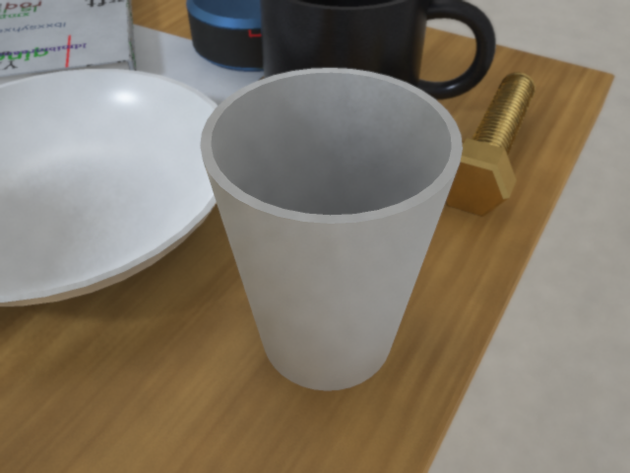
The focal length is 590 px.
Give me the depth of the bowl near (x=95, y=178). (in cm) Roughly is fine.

29 cm

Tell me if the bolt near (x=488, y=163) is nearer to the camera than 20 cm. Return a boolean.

false

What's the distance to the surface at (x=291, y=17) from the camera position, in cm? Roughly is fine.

27 cm

